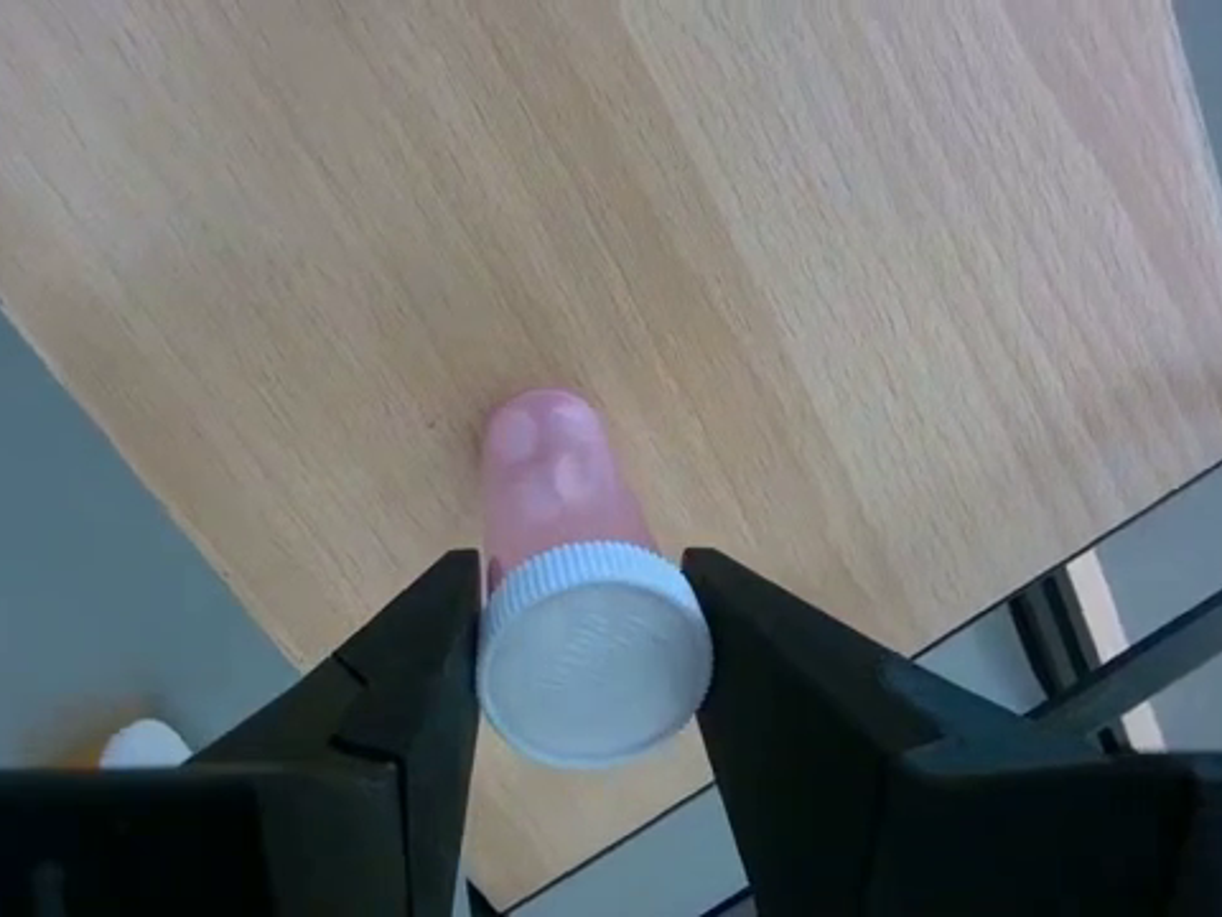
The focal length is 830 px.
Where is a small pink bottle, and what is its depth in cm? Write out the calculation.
Location: (596, 650)
Opposite edges: (490, 579), (683, 579)
Apparent size = 683 - 490 = 193 px
True size ≈ 2.0 cm
Distance from the camera = focal length * true size / apparent size = 830 * 2.0 / 193 = 8.6 cm
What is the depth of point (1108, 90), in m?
0.148
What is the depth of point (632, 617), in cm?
8.5
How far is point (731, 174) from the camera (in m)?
0.142
